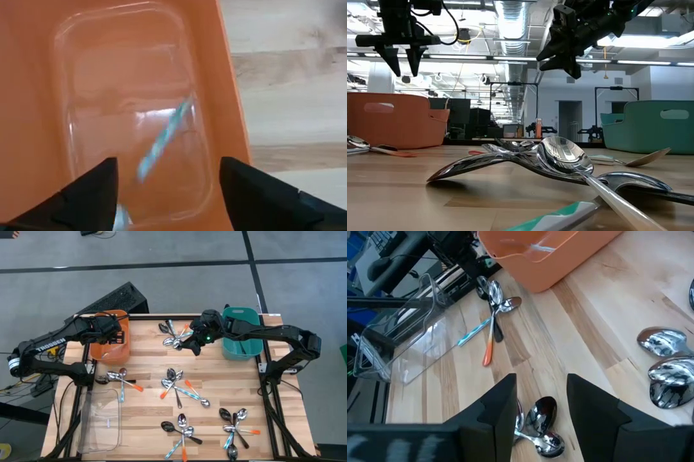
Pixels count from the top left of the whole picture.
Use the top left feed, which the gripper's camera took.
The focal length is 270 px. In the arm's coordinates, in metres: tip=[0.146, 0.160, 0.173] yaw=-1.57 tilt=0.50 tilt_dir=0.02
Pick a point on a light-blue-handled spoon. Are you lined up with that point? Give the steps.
Light-blue-handled spoon: pixel (163, 141)
Going straight down, the gripper lands at: (156, 166)
Gap right in the picture ≈ 0.008 m
Gap up in the picture ≈ 0.026 m
Picture right, in the arm's axes = (cos(yaw), sin(yaw)) = (cos(-1.57), sin(-1.57)) = (0.001, -1.000)
Picture up, in the arm's axes = (-sin(yaw), cos(yaw)) = (1.000, 0.001)
Move = gap right × picture right + gap up × picture up = 0.008 × (0.001, -1.000) + 0.026 × (1.000, 0.001) = (0.026, -0.008) m
New position = tip + move = (0.146, 0.160) + (0.026, -0.008) = (0.172, 0.152) m
Distance to move = √(0.026² + (-0.008)²) = 0.027 m
Lined up (within 0.02 m)? 0.027 ≥ 0.02, so no
